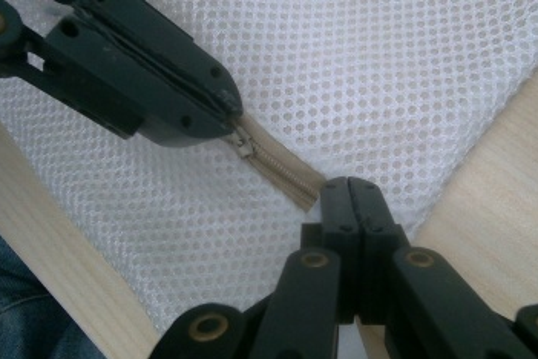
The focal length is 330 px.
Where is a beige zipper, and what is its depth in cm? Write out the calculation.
Location: (279, 169)
Opposite edges: (262, 175), (286, 147)
Apparent span = √((286 − 262)² + (175 − 147)²) = 37 px
Real span ≈ 1.3 cm
Depth = focal length × real span ÷ apparent span = 330 × 1.3 ÷ 37 = 11.6 cm
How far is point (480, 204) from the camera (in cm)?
11.1
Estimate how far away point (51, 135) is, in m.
0.133
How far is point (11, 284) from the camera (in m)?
0.205
